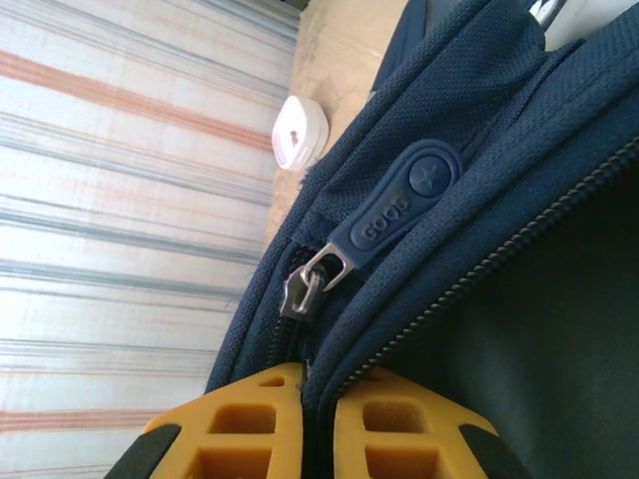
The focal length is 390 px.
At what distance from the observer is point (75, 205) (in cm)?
61.1

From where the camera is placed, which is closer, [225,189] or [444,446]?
[444,446]

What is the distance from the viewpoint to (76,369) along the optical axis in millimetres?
614

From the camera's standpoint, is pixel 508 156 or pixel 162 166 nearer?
pixel 508 156

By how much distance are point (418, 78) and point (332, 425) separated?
7.0 cm

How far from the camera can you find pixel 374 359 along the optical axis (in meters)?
0.070

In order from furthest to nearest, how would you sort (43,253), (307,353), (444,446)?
(43,253) → (307,353) → (444,446)

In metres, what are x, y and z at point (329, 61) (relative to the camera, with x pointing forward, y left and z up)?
(0.576, -0.019, 0.258)

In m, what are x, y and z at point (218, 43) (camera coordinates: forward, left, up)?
(0.706, 0.179, 0.350)

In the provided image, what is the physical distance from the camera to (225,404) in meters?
0.070

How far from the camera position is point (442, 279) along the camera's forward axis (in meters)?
0.068

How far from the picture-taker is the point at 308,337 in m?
0.088

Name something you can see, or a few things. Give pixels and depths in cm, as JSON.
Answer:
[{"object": "slider", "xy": [301, 292], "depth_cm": 8.4}]

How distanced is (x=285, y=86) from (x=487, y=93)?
2.431 feet

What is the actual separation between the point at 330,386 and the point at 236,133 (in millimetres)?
707

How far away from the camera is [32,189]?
1.919ft

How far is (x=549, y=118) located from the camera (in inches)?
2.50

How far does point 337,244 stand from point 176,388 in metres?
0.706
